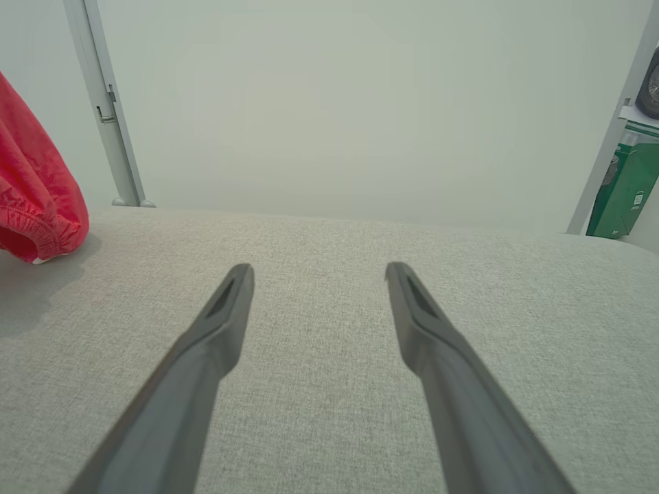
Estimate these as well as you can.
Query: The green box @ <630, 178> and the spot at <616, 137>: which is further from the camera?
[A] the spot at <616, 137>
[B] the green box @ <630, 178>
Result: [B]
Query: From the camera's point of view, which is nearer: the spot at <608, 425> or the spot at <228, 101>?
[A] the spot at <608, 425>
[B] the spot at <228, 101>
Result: [A]
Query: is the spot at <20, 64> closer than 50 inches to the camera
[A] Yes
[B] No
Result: [A]
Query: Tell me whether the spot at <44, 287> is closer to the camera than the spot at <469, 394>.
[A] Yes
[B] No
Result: [B]
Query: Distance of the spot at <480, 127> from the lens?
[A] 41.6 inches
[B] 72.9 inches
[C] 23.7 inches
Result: [C]
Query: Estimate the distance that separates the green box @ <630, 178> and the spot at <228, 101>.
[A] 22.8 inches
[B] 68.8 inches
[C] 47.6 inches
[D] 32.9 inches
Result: [C]
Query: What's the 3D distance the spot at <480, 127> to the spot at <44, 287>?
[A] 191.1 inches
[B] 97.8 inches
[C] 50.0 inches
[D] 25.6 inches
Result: [D]
